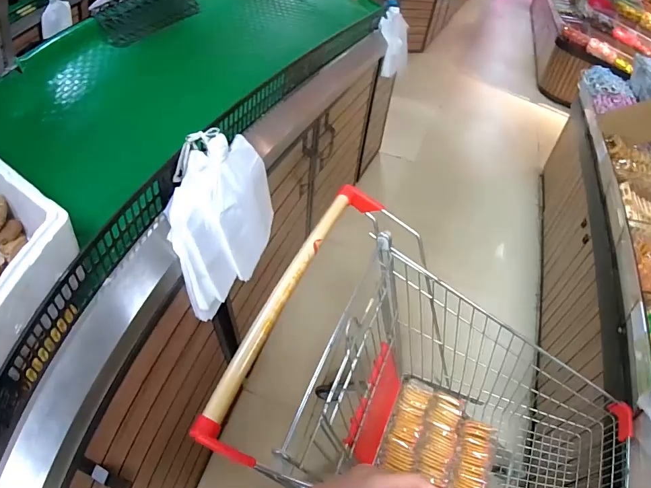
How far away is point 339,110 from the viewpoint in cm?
144.0

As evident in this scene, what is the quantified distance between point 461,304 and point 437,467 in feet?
1.296

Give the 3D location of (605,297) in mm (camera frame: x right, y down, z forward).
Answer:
(845, 156, 1045)

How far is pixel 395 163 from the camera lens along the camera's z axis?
2.438 meters

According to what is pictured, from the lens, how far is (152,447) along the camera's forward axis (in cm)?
82.6

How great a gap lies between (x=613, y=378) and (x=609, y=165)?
864mm

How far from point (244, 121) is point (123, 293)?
0.500 meters

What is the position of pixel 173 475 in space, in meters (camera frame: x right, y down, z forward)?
(-0.455, 0.604, 0.955)

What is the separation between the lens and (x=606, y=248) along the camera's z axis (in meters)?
1.179

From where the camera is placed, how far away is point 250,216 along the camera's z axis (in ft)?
3.129

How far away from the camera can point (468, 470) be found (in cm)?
81.3

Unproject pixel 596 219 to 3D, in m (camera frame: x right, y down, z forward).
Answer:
(1.003, -0.109, 1.314)

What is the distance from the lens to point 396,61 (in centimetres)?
183.1

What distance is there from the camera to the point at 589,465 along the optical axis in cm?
77.8

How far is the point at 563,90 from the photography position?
3.374 m
